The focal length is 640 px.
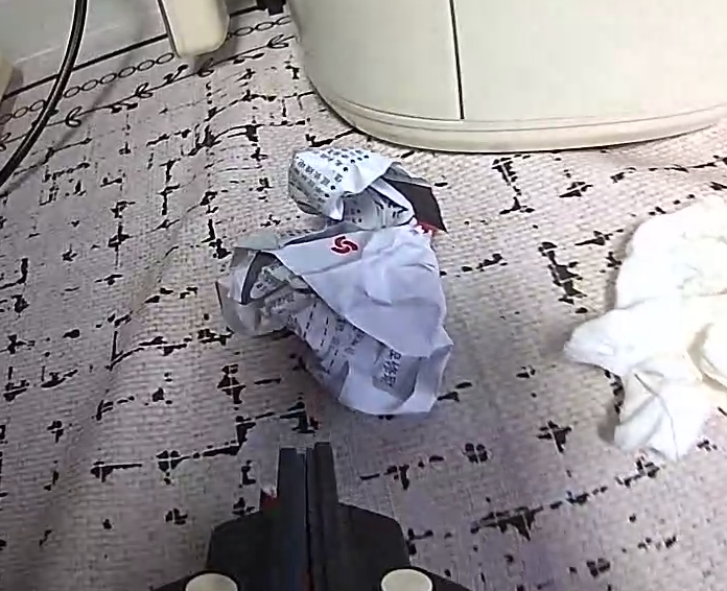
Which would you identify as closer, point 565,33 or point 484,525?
point 484,525

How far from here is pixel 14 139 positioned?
1.028 ft

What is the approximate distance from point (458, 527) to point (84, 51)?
358mm

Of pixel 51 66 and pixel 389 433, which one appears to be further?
pixel 51 66

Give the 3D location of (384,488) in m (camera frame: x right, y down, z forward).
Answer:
(0.006, 0.052, 0.170)

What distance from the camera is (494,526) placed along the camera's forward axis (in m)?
0.16

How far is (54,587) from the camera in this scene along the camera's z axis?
15.9cm

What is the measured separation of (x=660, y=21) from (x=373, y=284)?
0.13 m

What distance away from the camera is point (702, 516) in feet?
0.49

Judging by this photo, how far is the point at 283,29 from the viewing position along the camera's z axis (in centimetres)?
32.1

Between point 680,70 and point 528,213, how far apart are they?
0.08 m

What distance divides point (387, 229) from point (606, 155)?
116 mm

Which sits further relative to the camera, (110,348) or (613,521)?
(110,348)

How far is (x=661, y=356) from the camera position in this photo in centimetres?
16.3

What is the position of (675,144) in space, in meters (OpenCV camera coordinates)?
(0.124, -0.059, 0.228)

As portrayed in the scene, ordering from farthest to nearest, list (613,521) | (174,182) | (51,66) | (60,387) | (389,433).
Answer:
(51,66) → (174,182) → (60,387) → (389,433) → (613,521)

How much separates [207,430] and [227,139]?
0.429ft

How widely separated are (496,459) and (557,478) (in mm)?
18

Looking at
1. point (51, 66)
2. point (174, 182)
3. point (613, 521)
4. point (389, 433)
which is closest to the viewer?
point (613, 521)

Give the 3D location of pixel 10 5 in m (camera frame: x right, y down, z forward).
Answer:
(-0.227, -0.194, 0.346)

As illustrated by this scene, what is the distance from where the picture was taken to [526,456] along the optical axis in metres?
0.17

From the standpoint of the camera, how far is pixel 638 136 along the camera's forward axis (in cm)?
21.7

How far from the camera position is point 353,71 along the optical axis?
0.719 feet
